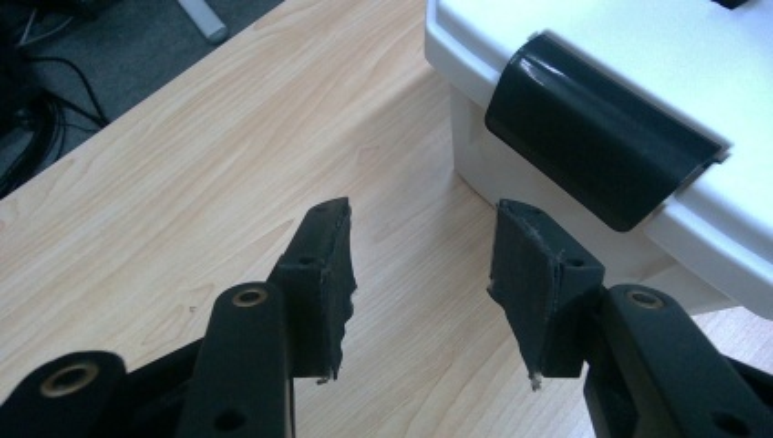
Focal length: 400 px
### Looking at this picture, how long is the black latch seen at [591, 137]? Answer in a sentence.
It's about 6.6 cm long.

### What's the distance to the box seen at [639, 35] from the camera position? Answer in a sentence.
I'd say 13.5 cm.

